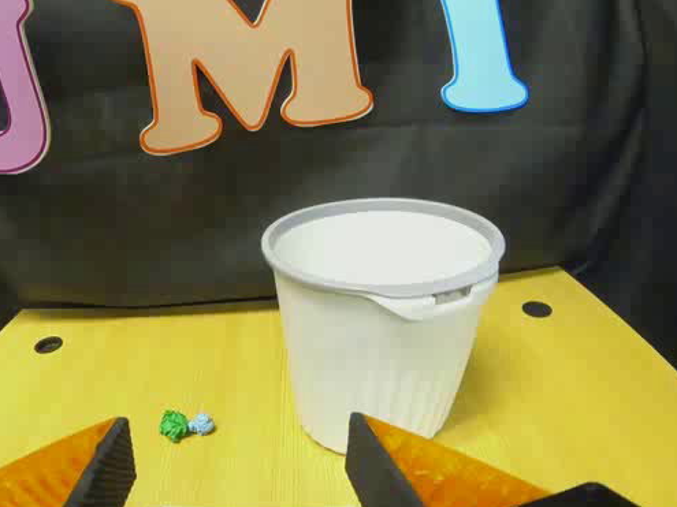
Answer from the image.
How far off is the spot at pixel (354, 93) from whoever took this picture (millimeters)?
approximately 560 mm

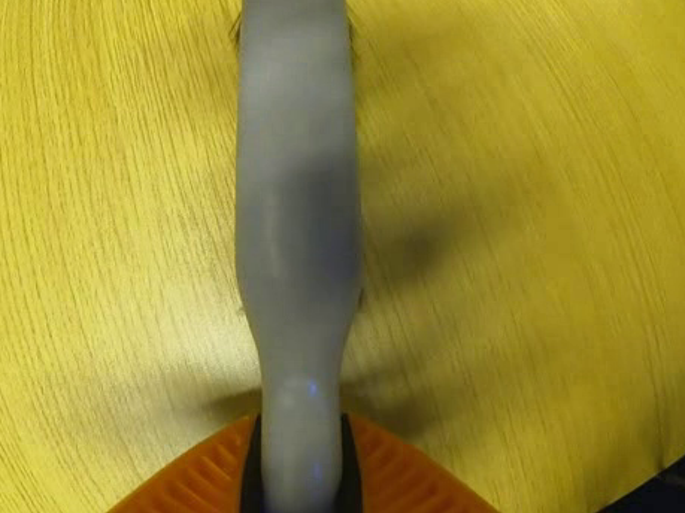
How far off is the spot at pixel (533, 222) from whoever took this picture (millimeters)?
approximately 184 mm

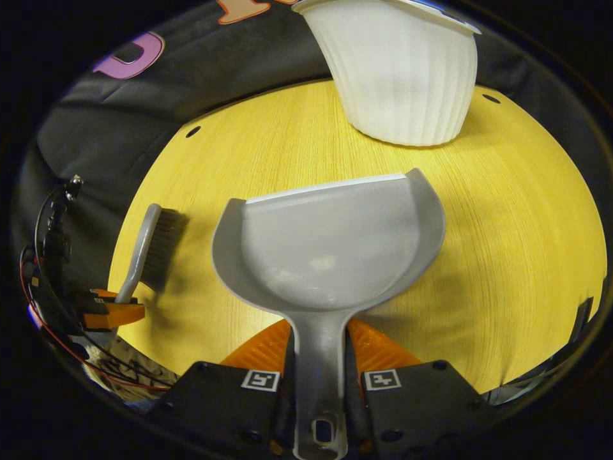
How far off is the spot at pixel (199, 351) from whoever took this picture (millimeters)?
approximately 187 mm

